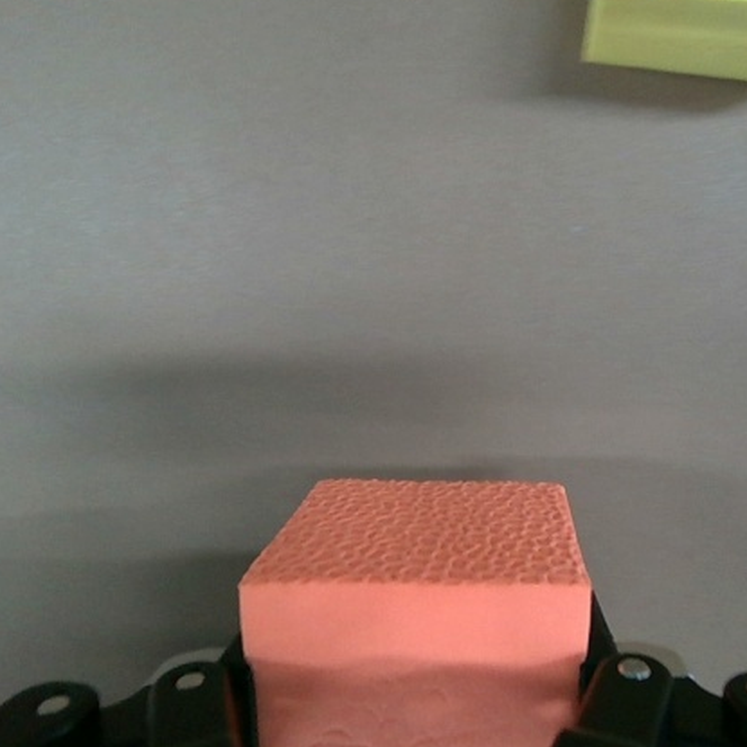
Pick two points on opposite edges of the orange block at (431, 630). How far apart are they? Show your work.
True span ≈ 5.5 cm
Edge pixels: (243, 630), (587, 630)
Span in pixels = 587 - 243 = 344 px
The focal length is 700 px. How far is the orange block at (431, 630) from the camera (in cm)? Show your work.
Distance from the camera = focal length × true span / span in pixels = 700 × 5.5 / 344 = 11.2 cm
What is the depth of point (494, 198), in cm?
21.3
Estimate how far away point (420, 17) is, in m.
0.208
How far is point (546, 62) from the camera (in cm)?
20.7
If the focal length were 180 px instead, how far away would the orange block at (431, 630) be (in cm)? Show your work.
Distance from the camera = focal length × true span / span in pixels = 180 × 5.5 / 344 = 2.9 cm
